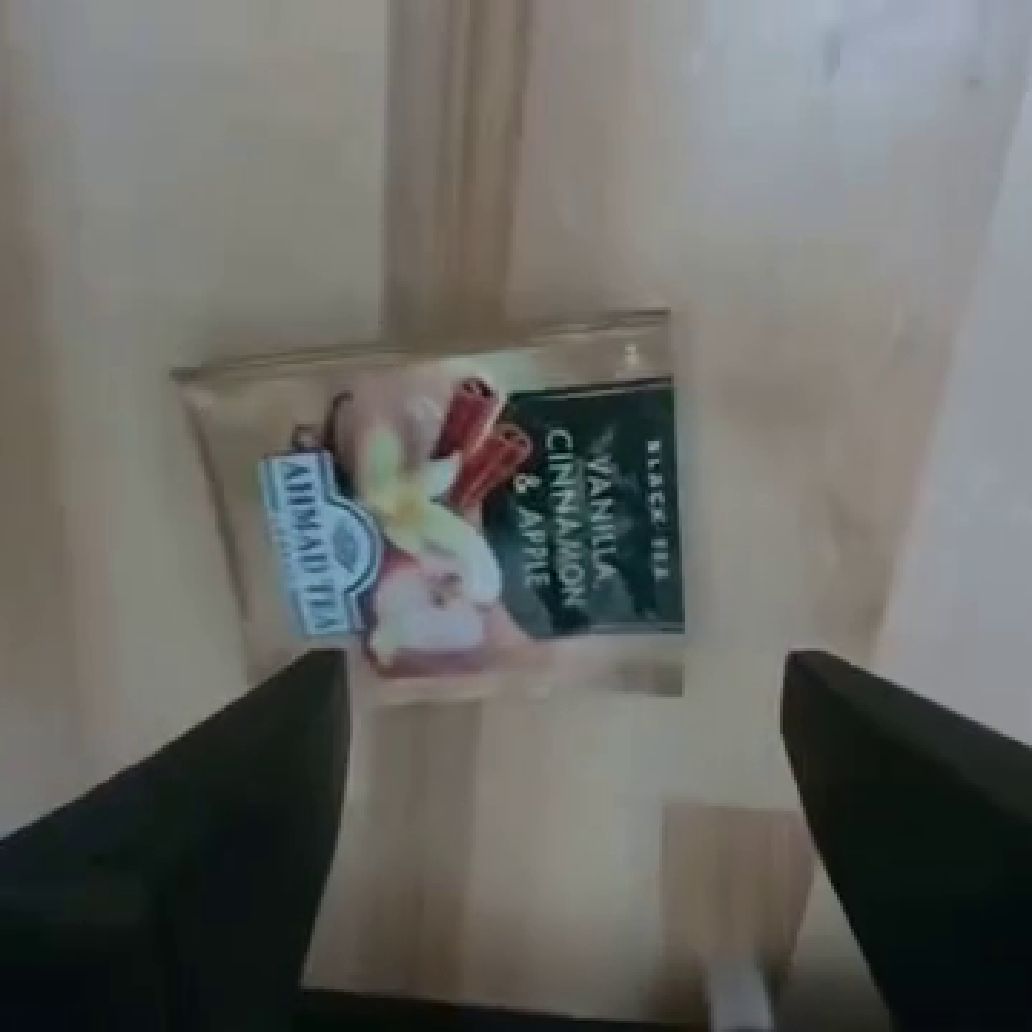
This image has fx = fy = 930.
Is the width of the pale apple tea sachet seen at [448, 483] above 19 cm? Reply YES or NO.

NO.

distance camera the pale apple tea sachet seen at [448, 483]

14.7 cm from the camera.

